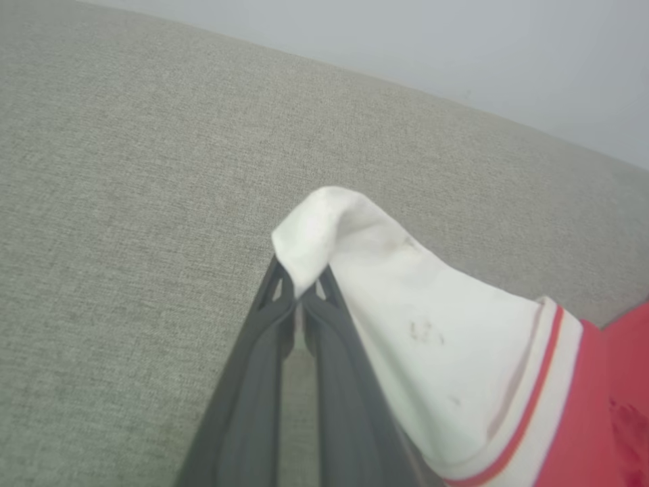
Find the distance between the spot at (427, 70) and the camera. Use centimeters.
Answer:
52.8
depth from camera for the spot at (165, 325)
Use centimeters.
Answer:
14.4
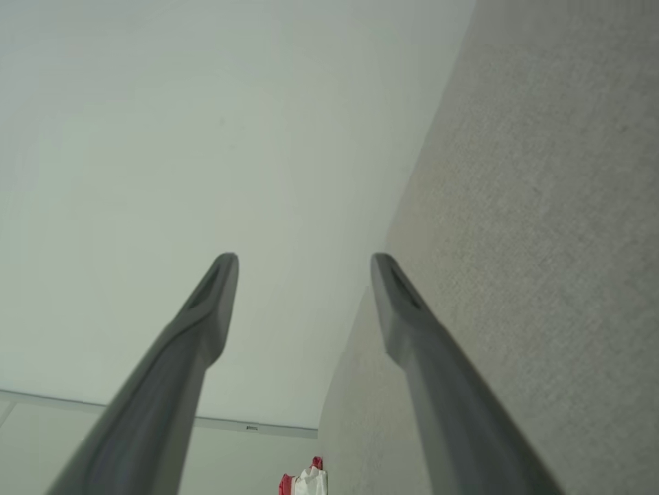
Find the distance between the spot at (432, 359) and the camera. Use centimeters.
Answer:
7.5
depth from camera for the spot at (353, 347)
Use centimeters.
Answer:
53.8
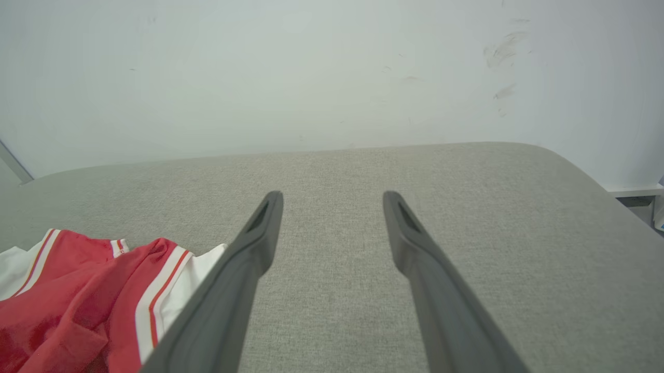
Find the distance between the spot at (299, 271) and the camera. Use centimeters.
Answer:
24.3
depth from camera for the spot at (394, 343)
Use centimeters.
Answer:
18.8
